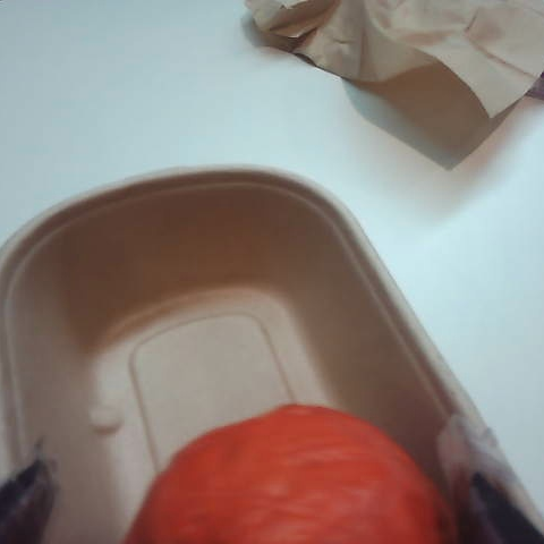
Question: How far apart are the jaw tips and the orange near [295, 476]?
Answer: 9 millimetres, roughly.

